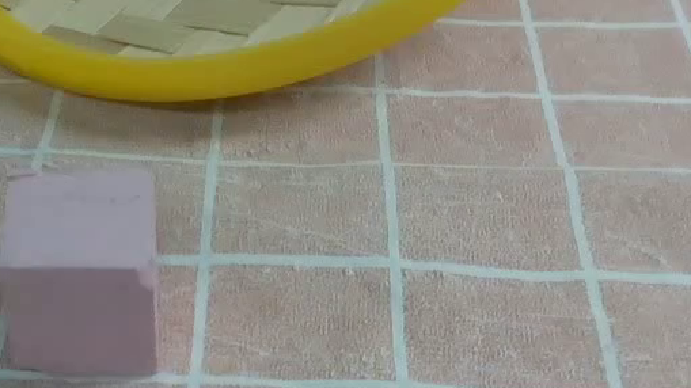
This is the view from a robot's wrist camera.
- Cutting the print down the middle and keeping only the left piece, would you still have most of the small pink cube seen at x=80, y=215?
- Yes
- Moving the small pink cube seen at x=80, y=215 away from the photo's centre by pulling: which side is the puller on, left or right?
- Left
